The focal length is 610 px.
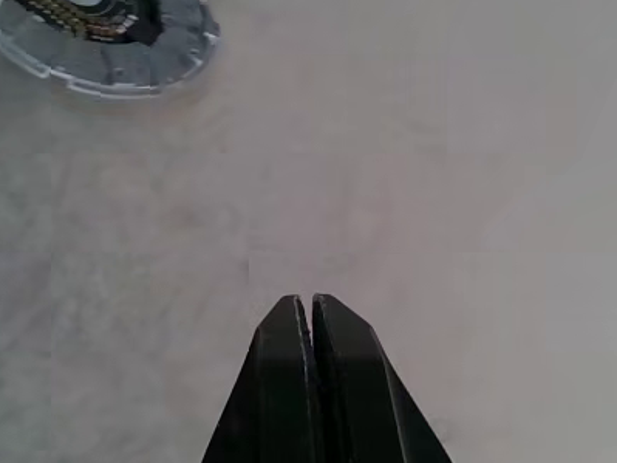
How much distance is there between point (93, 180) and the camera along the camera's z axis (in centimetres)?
17.2

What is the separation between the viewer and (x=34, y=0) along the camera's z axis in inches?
6.41

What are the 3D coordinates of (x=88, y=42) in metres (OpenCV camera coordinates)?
(-0.061, -0.052, 0.164)

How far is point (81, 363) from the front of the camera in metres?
0.151

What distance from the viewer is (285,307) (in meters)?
0.095

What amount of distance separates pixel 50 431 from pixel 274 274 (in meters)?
0.076

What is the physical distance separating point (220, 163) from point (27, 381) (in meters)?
0.087

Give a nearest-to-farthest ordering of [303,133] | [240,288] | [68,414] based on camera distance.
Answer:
[68,414]
[240,288]
[303,133]

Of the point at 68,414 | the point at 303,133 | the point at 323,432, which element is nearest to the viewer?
the point at 323,432

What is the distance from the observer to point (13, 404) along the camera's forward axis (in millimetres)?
140

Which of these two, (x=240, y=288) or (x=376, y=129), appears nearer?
(x=240, y=288)

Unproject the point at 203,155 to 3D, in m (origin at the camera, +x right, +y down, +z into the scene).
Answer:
(-0.033, -0.024, 0.192)

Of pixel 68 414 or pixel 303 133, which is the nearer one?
pixel 68 414

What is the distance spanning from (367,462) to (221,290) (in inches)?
4.42

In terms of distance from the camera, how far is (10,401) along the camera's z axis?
14.0cm

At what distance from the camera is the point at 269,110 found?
0.209 metres

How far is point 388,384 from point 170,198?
0.118 m

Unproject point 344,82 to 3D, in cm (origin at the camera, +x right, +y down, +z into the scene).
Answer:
(1.3, -5.5, 22.8)

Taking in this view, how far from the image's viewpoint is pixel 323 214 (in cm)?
20.0

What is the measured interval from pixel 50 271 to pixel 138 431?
0.048 meters

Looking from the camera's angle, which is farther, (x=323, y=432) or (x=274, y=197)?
(x=274, y=197)

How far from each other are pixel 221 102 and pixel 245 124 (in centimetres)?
1.1

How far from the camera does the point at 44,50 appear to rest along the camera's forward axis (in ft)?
0.499
